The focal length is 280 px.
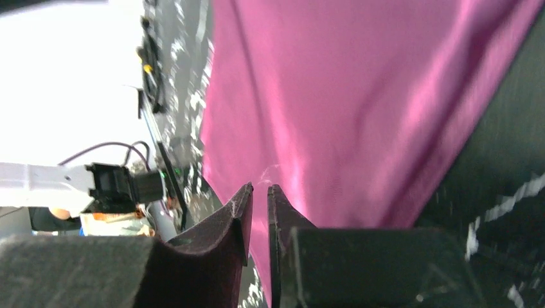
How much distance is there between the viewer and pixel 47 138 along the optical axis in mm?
667

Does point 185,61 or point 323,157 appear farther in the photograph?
point 185,61

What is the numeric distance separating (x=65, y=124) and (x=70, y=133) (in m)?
0.026

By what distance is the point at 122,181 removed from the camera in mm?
492

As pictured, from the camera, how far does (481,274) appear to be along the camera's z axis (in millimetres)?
107

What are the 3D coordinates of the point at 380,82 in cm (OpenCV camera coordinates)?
(5.2, -3.6, 13.3)

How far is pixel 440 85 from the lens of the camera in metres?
0.111

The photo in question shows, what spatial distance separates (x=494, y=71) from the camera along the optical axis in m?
0.096

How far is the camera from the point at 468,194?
10.7cm

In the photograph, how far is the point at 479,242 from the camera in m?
0.107

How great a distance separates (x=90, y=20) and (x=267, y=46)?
0.533m

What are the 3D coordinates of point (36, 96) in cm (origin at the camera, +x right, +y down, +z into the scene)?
(-50.9, -13.0, 59.4)

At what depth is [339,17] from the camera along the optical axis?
0.145m

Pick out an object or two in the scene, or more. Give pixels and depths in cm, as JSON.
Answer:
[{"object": "thin slit", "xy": [267, 171], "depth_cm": 22.8}]

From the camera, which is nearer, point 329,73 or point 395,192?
point 395,192

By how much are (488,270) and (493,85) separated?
2.72 inches

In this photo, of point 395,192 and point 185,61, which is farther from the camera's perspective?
point 185,61

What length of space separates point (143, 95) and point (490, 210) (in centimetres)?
75.5
